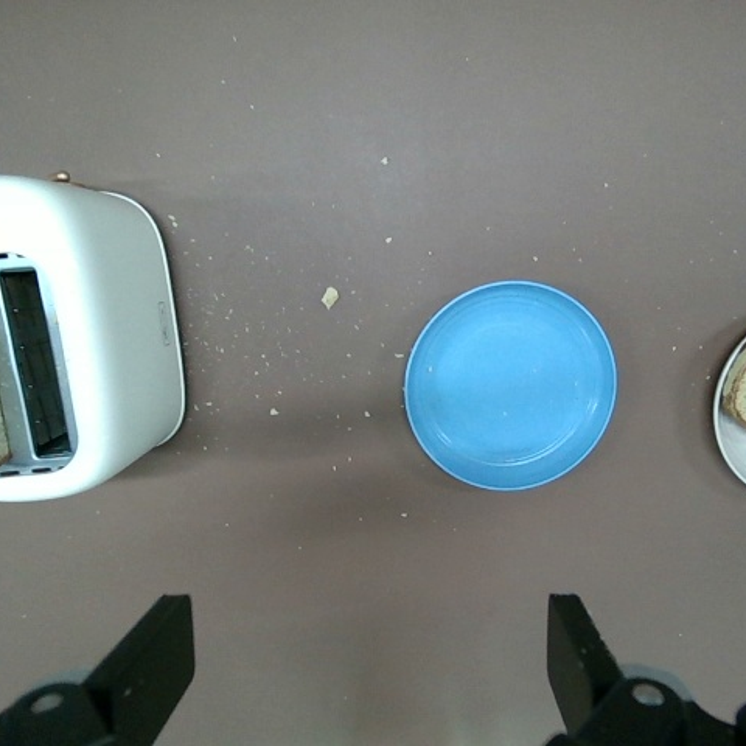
Input: Moving the blue plate at pixel (510, 372) toward the toaster at pixel (61, 260): is that a move to the left or to the right in this view?
Output: Left
Input: Would getting the blue plate at pixel (510, 372) to the toaster at pixel (61, 260) involve moving it closer to the camera or farther from the camera?
Output: Closer
Input: If the blue plate at pixel (510, 372) were slid to the toaster at pixel (61, 260), which way would it move in the image, down or up?
Output: Up
